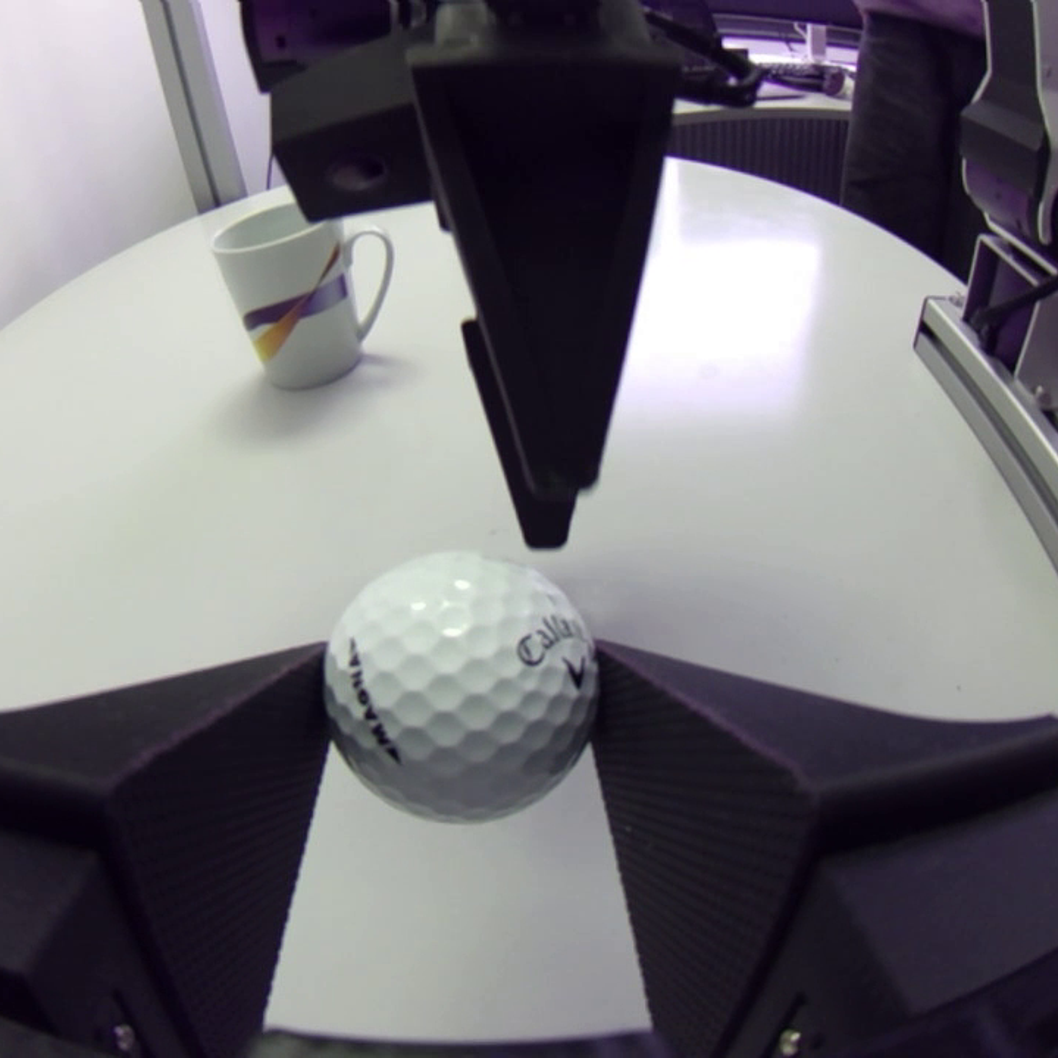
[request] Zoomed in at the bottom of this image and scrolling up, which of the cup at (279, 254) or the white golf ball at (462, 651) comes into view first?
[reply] the white golf ball
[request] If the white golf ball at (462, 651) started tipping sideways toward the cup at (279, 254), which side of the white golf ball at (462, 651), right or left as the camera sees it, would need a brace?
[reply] left
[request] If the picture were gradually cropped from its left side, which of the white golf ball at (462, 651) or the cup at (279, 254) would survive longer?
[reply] the white golf ball
